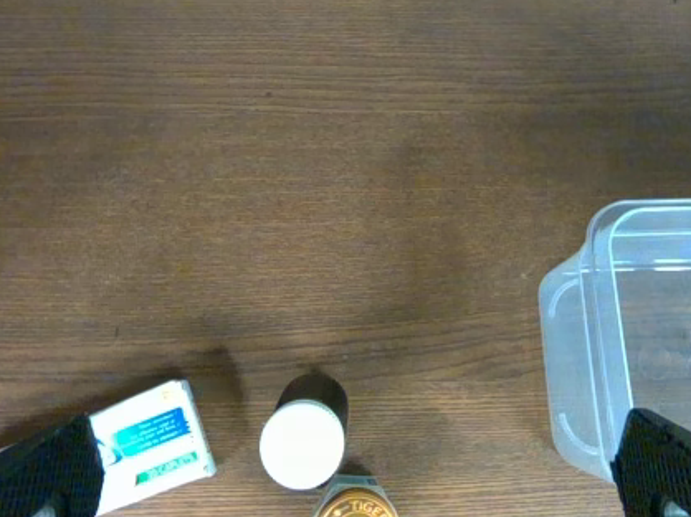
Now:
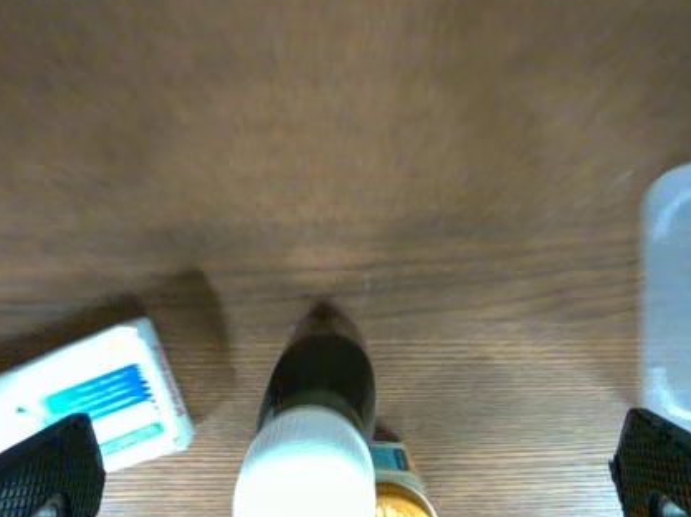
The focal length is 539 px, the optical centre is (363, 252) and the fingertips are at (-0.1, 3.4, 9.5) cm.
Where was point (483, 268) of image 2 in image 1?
[428, 342]
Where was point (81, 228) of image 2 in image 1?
[142, 319]
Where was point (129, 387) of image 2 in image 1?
[175, 424]
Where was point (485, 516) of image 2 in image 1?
out of view
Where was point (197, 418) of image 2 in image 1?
[219, 460]
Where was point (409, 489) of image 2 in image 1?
[377, 491]
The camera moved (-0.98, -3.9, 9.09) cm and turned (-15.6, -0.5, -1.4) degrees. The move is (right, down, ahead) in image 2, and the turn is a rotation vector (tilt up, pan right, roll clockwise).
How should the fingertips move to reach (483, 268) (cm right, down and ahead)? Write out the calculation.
Match in image 1: (428, 342)
Lens distortion: small
Without the rotation = (428, 342) rotated by (15.6, 0.5, 1.4) degrees = (432, 196)
Shift in y = 196 − 268 = -72 px
Pixels from centre = 196 − 252 = -56 px
Depth = (focal length × move down − pixels from centre × move ahead) ÷ shift = (539 × (-3.9) − (-56) × 9.09) ÷ (-72) = (-2102.1 − (-509.04)) ÷ (-72) = -1593.06 ÷ (-72) = 22.1 cm
Right of the camera = (x − centre x) × depth ÷ focal length = (483 − 363) × 22.1 ÷ 539 = 4.9 cm
Down from the camera = (y − centre y) × depth ÷ focal length = (268 − 252) × 22.1 ÷ 539 = 0.7 cm
From the fingertips = (right, down, depth) − fingertips = (4.9, 0.7, 22.1) − (-0.1, 3.4, 9.5) = (5.0, -2.7, 12.6) cm
Would the fingertips close on that exact spot? no
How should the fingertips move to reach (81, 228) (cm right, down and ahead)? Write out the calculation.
Match in image 1: (142, 319)
Lens distortion: small
Without the rotation = (142, 319) rotated by (15.6, 0.5, 1.4) degrees = (147, 166)
Shift in x = 147 − 81 = 66 px
Pixels from centre = 147 − 363 = -216 px
Depth = (focal length × move right − pixels from centre × move ahead) ÷ shift = (539 × (-0.98) − (-216) × 9.09) ÷ 66 = (-528.22 − (-1963.44)) ÷ 66 = 1435.22 ÷ 66 = 21.7 cm
Right of the camera = (x − centre x) × depth ÷ focal length = (81 − 363) × 21.7 ÷ 539 = -11.4 cm
Down from the camera = (y − centre y) × depth ÷ focal length = (228 − 252) × 21.7 ÷ 539 = -1.0 cm
From the fingertips = (right, down, depth) − fingertips = (-11.4, -1.0, 21.7) − (-0.1, 3.4, 9.5) = (-11.3, -4.4, 12.2) cm
Would the fingertips close on that exact spot? no
